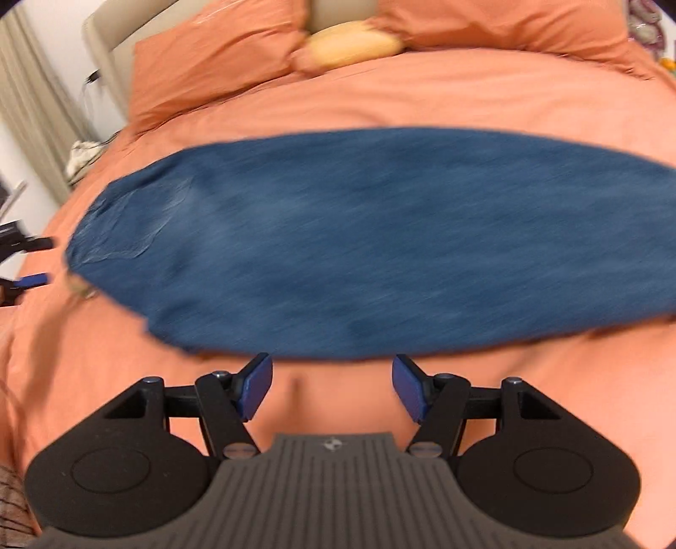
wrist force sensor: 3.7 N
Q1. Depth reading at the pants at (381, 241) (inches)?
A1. 9.3

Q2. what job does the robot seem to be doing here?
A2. It looks like it's handling or folding a garment laid out on a bed.

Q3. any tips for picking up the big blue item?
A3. Pinch a fold or edge of the fabric and lift slowly so it doesn't slip or drag the bedding.

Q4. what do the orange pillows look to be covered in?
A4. They look covered in a soft woven fabric, probably cotton or similar.

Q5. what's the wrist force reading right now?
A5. 3.7 N

